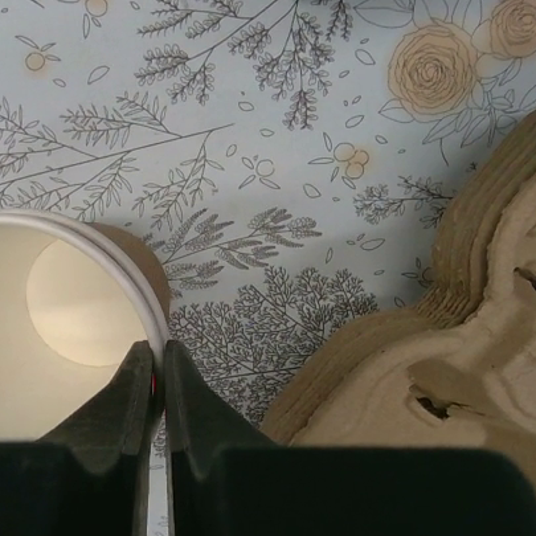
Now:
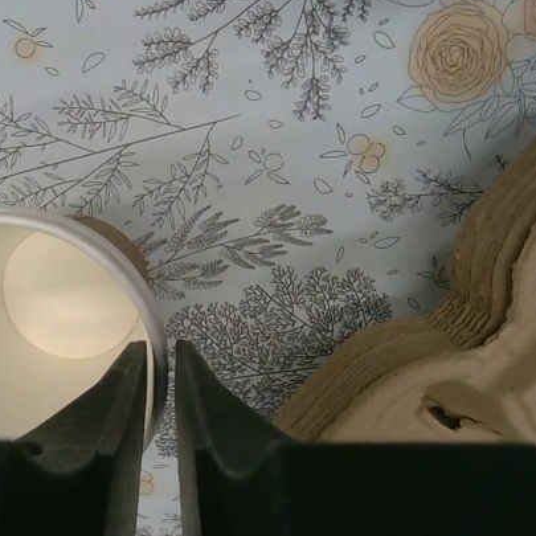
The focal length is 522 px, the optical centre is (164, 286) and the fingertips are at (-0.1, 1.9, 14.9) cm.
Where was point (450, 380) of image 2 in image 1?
[434, 358]
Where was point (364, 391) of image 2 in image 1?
[354, 369]
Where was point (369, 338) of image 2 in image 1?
[358, 326]
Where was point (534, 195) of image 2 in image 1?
[503, 185]
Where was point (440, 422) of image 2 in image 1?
[427, 411]
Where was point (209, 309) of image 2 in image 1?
[205, 308]
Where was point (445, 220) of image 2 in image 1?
[426, 223]
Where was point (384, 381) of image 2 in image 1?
[372, 359]
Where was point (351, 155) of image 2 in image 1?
[337, 162]
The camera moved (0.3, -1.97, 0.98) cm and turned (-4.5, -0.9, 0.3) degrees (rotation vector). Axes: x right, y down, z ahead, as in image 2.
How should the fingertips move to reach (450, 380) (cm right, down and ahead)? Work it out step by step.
Match in image 1: (434, 358)
Lens distortion: small
Corrected for the turn = (434, 358) rotated by (4.5, 0.9, -0.3) degrees = (443, 316)
Shift in y = 316 - 380 = -64 px
Pixels from centre = 316 - 286 = 30 px
Depth = (focal length * move down - pixels from centre * move ahead) / shift = (522 * (-1.97) - 30 * 0.98) / (-64) = (-1028.34 - 29.4) / (-64) = -1057.74 / (-64) = 16.5 cm
Right of the camera = (x - centre x) * depth / focal length = (450 - 164) * 16.5 / 522 = 9.0 cm
Down from the camera = (y - centre y) * depth / focal length = (380 - 286) * 16.5 / 522 = 3.0 cm
Offset = (right, down, depth) - fingertips = (9.0, 3.0, 16.5) - (-0.1, 1.9, 14.9) = (9.1, 1.1, 1.6) cm
Between the fingers? no
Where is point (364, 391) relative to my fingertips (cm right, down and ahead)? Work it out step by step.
Match in image 1: (354, 369)
Lens distortion: small
Corrected for the turn = (354, 369) rotated by (4.5, 0.9, -0.3) degrees = (362, 327)
Shift in y = 327 - 391 = -64 px
Pixels from centre = 327 - 286 = 41 px
Depth = (focal length * move down - pixels from centre * move ahead) / shift = (522 * (-1.97) - 41 * 0.98) / (-64) = (-1028.34 - 40.18) / (-64) = -1068.52 / (-64) = 16.7 cm
Right of the camera = (x - centre x) * depth / focal length = (364 - 164) * 16.7 / 522 = 6.4 cm
Down from the camera = (y - centre y) * depth / focal length = (391 - 286) * 16.7 / 522 = 3.4 cm
Offset = (right, down, depth) - fingertips = (6.4, 3.4, 16.7) - (-0.1, 1.9, 14.9) = (6.5, 1.5, 1.8) cm
Between the fingers? no
